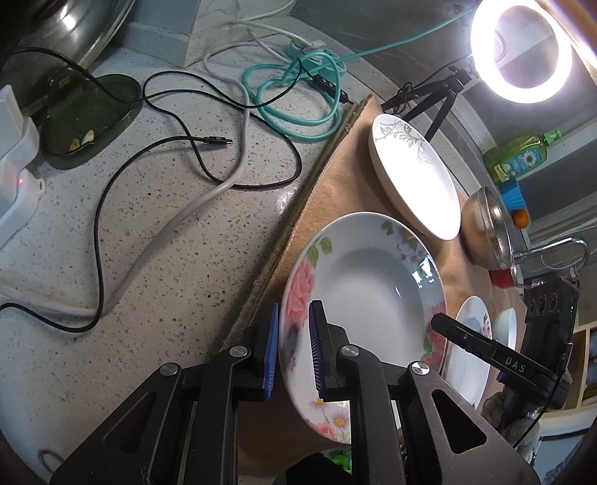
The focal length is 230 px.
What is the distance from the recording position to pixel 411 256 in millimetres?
191

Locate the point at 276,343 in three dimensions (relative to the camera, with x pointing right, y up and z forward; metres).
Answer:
(-0.008, -0.044, 0.098)

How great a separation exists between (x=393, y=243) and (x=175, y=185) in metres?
0.194

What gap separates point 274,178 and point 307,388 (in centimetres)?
18.3

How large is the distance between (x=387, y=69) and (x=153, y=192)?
48.9cm

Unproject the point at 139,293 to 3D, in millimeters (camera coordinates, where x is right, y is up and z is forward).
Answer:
(-116, -34, 140)

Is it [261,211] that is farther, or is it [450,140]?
[450,140]

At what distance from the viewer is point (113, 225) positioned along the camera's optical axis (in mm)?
141

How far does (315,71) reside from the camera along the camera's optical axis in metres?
0.288

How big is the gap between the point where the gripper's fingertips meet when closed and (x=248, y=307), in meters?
0.035

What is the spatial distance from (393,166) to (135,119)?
30.3 cm

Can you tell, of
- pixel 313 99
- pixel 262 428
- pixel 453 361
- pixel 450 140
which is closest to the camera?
pixel 262 428

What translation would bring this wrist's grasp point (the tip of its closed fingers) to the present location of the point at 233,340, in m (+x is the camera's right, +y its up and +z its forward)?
(-0.041, -0.028, 0.012)

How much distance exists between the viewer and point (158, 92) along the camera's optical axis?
17.9 centimetres

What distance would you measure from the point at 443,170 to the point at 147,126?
39.3 cm

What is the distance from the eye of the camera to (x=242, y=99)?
0.225 metres

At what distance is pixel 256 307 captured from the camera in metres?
0.142

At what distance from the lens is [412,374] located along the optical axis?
64mm

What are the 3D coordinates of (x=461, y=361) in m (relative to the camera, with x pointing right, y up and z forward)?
(0.231, -0.157, 0.226)

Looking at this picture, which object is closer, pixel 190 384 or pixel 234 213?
pixel 190 384

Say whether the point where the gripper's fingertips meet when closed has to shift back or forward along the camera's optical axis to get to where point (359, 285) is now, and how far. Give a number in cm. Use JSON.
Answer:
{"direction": "forward", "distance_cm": 5.0}

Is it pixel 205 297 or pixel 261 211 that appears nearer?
pixel 205 297

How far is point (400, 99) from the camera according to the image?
28.7 cm

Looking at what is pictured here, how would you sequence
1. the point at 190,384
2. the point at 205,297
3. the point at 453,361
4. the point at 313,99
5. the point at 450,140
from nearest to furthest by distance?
the point at 190,384, the point at 205,297, the point at 453,361, the point at 313,99, the point at 450,140

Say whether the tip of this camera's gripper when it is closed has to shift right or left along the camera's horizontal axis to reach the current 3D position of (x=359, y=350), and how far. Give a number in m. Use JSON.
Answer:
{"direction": "right", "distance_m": 0.025}

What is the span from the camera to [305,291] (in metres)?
0.141

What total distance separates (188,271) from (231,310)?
0.148 feet
